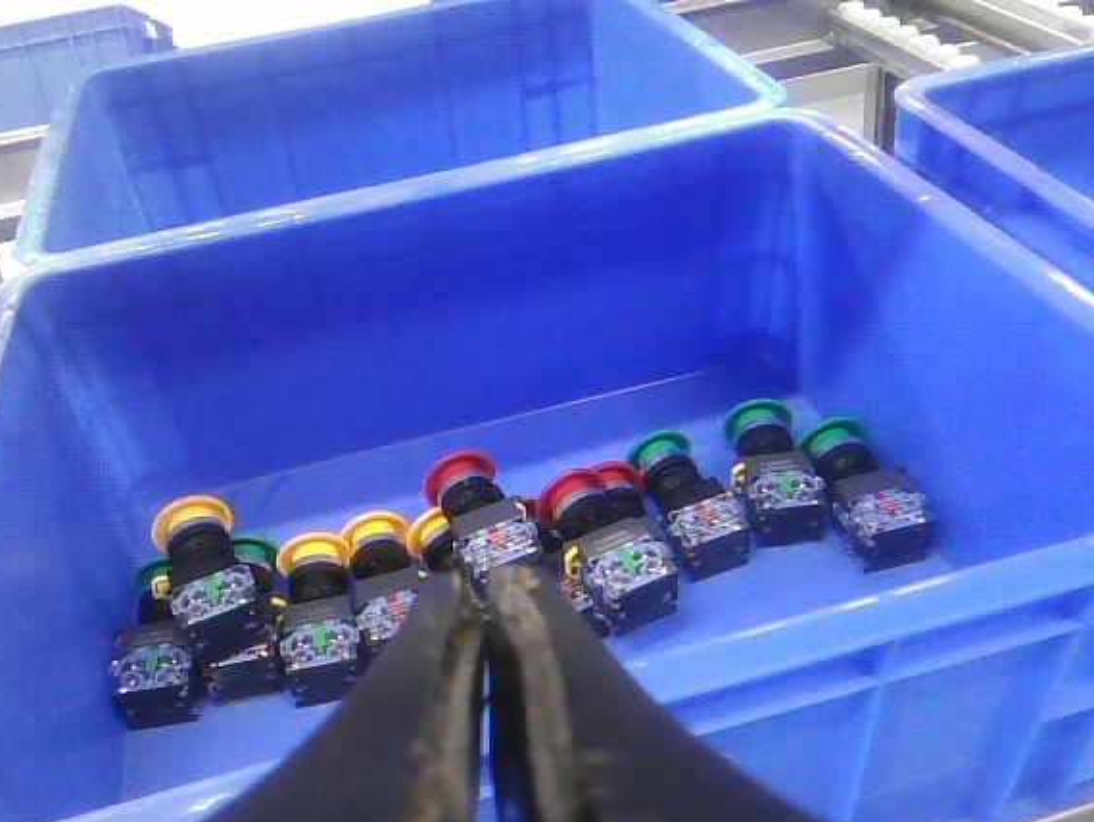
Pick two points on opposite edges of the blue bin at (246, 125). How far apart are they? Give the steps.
True size ≈ 42.8 cm
Edges: (38, 168), (717, 42)
Apparent size = √((717 − 38)² + (168 − 42)²) = 691 px
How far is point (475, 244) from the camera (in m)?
0.501
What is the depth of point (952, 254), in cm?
40.1
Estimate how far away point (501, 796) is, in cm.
10.6
